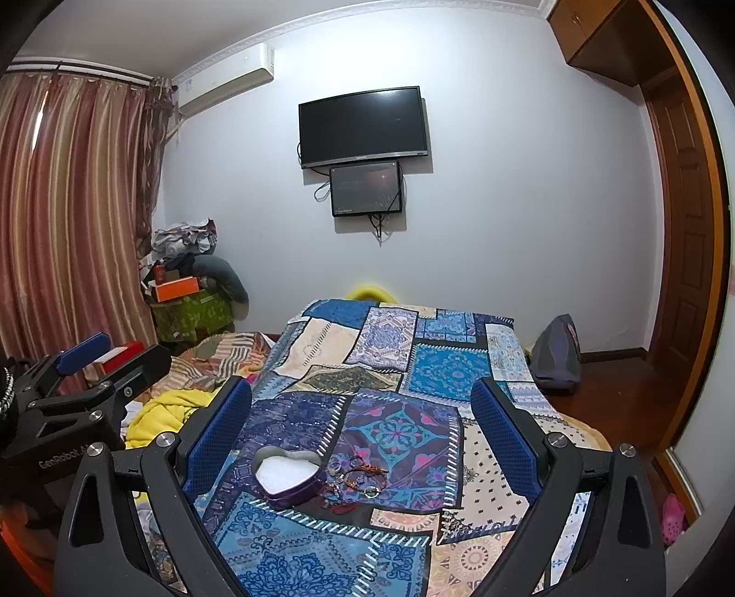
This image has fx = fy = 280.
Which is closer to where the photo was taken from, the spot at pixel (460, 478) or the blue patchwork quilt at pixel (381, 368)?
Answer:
the spot at pixel (460, 478)
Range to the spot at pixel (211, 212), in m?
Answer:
1.816 m
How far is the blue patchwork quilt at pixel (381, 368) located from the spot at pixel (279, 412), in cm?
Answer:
31.4 cm
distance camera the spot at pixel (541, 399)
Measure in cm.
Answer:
52.5 cm
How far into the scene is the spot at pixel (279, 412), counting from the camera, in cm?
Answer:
48.6 cm
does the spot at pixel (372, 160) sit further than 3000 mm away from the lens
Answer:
nope
